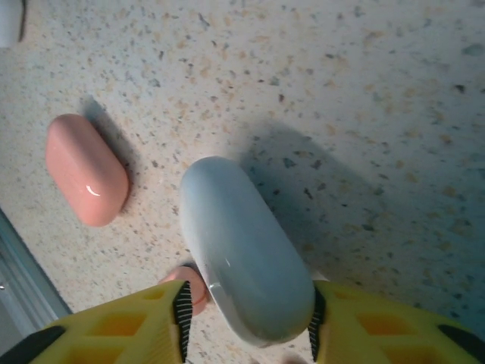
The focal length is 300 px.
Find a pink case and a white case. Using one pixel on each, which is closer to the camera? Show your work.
Pink case: pixel (86, 180), depth ≈ 14.3 cm
White case: pixel (242, 243), depth ≈ 7.7 cm
Compare the depths: 7.7 < 14.3
Answer: white case
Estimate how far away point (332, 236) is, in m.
0.095
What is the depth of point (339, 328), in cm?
6.8
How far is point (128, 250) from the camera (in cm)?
17.4
